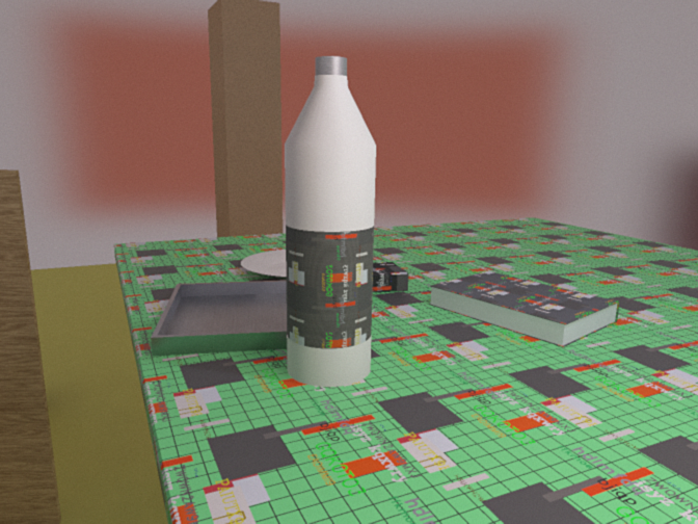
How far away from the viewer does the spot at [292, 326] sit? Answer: Approximately 54.4 cm
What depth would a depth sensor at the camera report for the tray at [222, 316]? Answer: Approximately 73.0 cm
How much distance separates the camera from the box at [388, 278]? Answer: Approximately 85.8 cm
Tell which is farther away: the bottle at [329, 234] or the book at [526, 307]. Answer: The book
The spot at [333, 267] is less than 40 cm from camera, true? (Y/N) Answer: N
